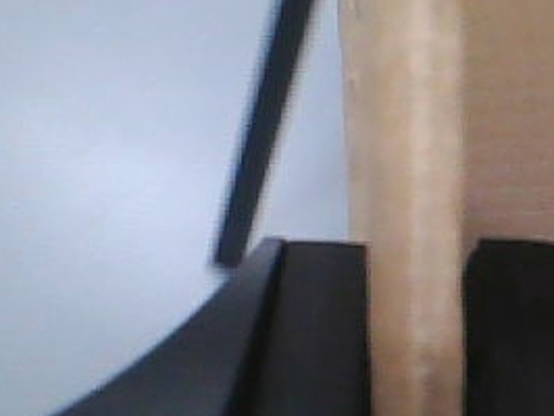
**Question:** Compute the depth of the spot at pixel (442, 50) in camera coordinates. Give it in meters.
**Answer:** 0.088 meters

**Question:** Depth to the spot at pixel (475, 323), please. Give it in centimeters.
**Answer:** 10.0 centimeters

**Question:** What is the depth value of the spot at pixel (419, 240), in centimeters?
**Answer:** 9.5 centimeters

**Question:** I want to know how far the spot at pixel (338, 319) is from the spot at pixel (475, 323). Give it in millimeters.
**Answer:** 14 millimeters

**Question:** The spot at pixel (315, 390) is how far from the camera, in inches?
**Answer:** 3.7 inches

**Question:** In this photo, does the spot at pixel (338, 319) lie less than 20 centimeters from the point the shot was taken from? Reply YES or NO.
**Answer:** YES

